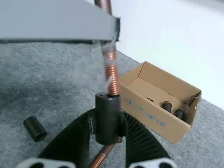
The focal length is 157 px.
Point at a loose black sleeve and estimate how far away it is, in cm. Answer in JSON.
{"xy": [35, 129], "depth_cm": 21.3}
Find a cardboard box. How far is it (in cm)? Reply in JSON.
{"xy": [147, 112], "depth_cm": 27.8}
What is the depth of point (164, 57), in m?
0.460
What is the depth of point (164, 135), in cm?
27.7
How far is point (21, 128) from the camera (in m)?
0.223
